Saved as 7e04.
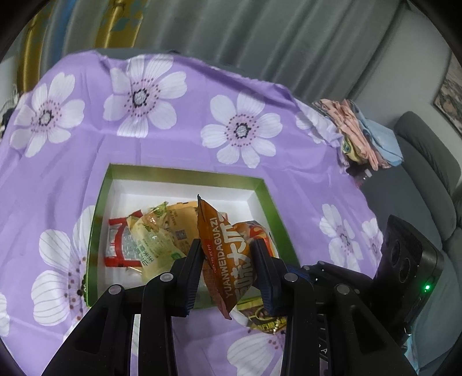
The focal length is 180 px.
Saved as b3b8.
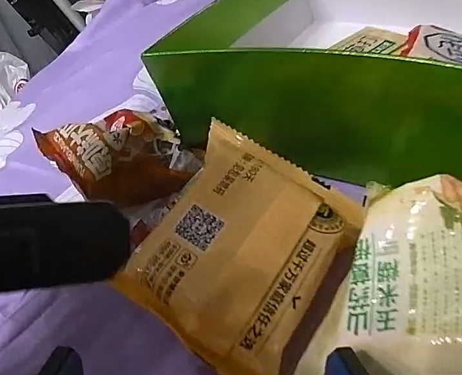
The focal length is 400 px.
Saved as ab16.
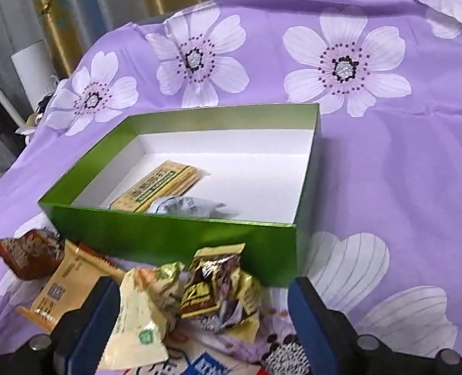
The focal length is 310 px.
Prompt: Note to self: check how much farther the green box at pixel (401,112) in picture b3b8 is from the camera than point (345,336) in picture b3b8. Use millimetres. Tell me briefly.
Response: 25 mm more distance.

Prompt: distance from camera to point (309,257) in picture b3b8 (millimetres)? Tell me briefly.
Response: 135 mm.

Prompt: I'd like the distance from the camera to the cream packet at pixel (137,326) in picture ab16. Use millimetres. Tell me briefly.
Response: Maybe 184 mm.

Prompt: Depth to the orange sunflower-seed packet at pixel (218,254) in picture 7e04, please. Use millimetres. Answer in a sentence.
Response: That's 110 mm.

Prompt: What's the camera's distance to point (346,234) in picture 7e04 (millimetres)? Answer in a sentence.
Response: I'd estimate 464 mm.

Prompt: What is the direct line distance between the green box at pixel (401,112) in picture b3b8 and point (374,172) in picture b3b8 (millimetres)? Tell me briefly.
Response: Roughly 39 mm.

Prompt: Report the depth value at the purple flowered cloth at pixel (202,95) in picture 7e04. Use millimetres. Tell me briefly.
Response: About 409 mm.

